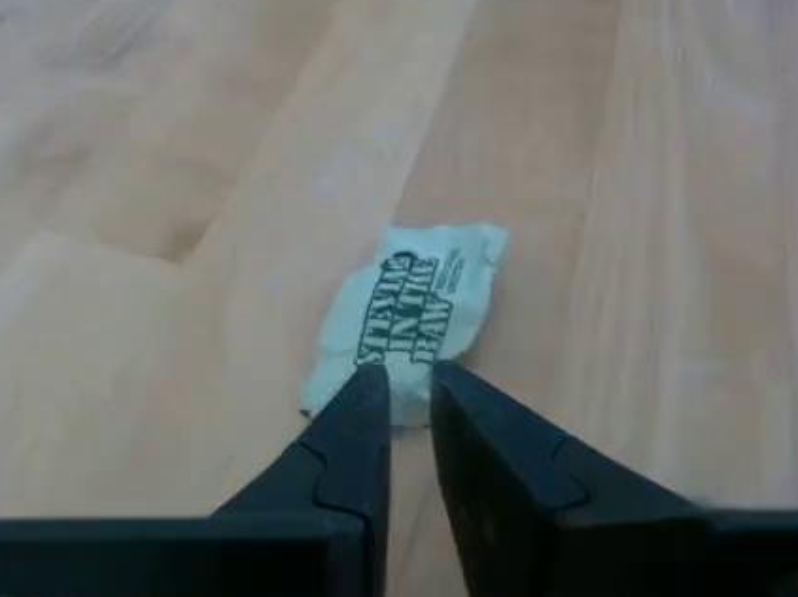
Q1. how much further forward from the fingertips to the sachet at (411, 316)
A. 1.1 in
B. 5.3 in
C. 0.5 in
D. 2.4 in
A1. A. 1.1 in

